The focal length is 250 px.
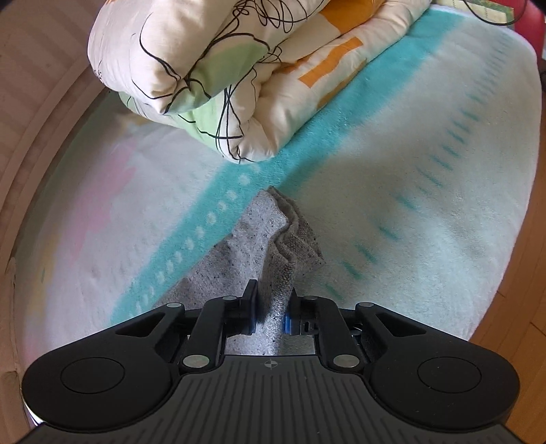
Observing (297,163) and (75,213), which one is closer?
(297,163)

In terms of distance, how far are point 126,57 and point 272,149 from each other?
0.488 feet

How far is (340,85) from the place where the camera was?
0.23m

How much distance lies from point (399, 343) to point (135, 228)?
0.36 meters

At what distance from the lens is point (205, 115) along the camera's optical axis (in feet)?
0.65

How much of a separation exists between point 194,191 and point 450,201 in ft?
0.86

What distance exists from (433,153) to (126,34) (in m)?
0.26

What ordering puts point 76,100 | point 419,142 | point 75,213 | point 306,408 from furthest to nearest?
point 76,100, point 75,213, point 419,142, point 306,408

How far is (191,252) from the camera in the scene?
0.844 ft

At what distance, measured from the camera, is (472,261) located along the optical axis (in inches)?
5.42

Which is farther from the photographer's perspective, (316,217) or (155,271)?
(155,271)

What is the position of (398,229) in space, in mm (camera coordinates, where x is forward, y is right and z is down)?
(170, 96, -3)

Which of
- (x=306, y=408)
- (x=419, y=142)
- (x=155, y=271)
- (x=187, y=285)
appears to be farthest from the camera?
(x=155, y=271)

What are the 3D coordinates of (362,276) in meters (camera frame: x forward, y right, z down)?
(0.170, 0.067, 0.030)

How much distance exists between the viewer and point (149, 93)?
4.73 inches

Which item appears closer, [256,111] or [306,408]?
[306,408]

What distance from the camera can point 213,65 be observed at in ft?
0.46

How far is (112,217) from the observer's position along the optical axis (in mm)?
388

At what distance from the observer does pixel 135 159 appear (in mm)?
423

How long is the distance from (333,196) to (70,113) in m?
1.18

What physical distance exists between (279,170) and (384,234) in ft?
0.38

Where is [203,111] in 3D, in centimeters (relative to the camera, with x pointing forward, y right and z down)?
(19.8, -5.5, -10.5)

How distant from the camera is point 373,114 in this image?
21.4cm
